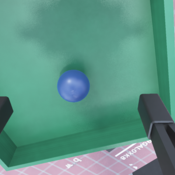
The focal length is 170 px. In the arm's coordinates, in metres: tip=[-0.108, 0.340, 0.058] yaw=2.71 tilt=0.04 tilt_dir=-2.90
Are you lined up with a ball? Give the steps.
Ball: at (73, 86)
Going straight down, the gripper lands at: (80, 43)
Gap right in the picture ≈ -0.008 m
Gap up in the picture ≈ -0.032 m
Picture right, in the arm's axes = (cos(yaw), sin(yaw)) = (cos(2.71), sin(2.71)) = (-0.908, 0.418)
Picture up, in the arm's axes = (-sin(yaw), cos(yaw)) = (-0.418, -0.908)
Move = gap right × picture right + gap up × picture up = -0.008 × (-0.908, 0.418) + (-0.032) × (-0.418, -0.908) = (0.021, 0.026) m
New position = tip + move = (-0.108, 0.340) + (0.021, 0.026) = (-0.087, 0.366) m
Length of the move = √(0.021² + 0.026²) = 0.033 m
Lined up (within 0.02 m)? 0.033 ≥ 0.02, so no
